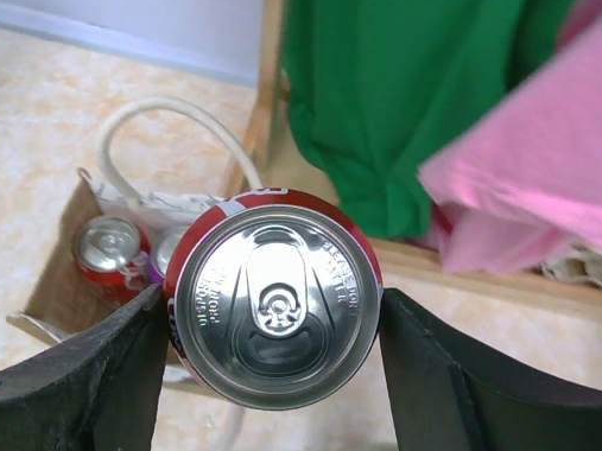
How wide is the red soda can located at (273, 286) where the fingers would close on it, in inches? 2.2 in
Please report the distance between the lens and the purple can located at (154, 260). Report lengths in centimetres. 40.3 cm
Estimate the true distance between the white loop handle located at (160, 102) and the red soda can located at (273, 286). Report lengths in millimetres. 248 mm
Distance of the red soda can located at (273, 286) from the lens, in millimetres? 122 mm
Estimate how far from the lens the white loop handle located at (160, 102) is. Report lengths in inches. 13.0 in
